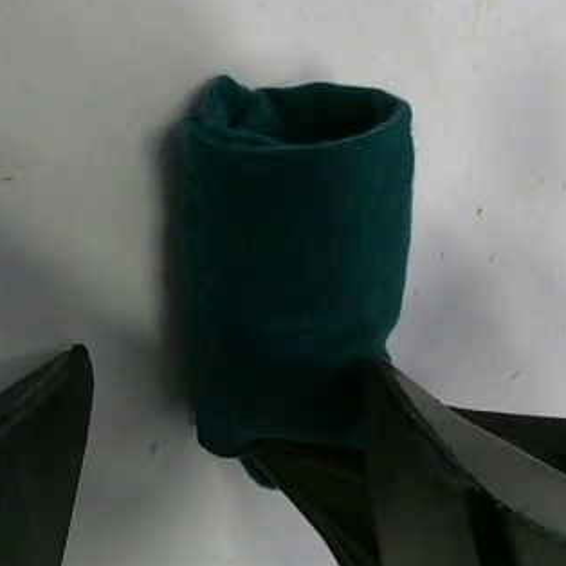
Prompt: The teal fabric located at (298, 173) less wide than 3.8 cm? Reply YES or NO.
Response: NO

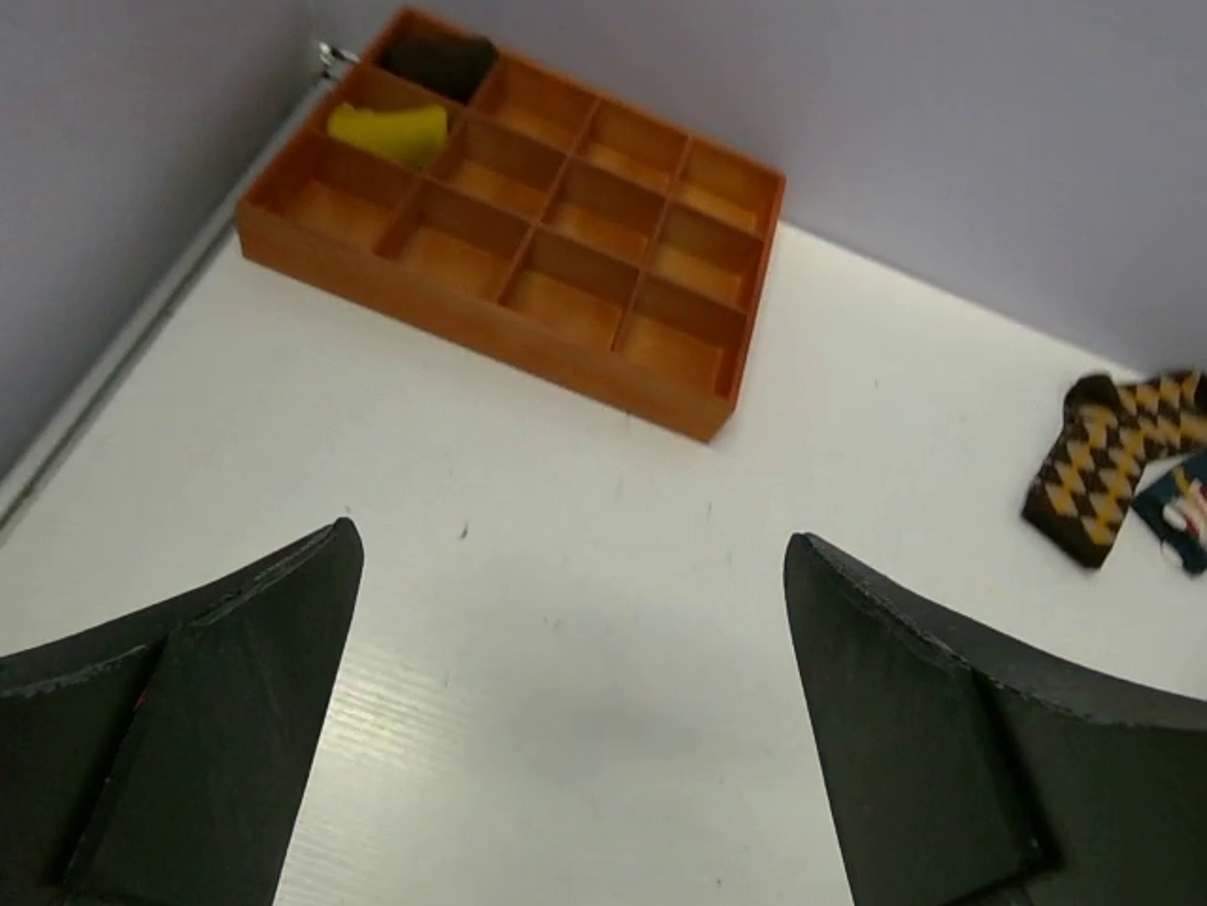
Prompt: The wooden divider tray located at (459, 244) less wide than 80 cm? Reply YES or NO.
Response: YES

